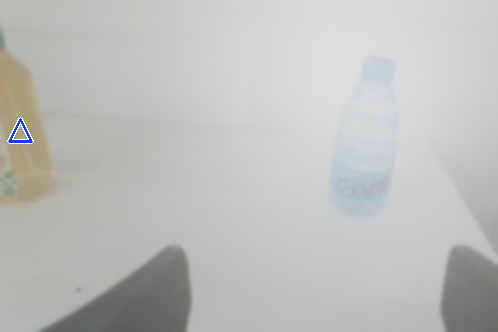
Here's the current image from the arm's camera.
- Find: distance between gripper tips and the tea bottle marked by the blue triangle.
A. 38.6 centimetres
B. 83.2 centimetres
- A
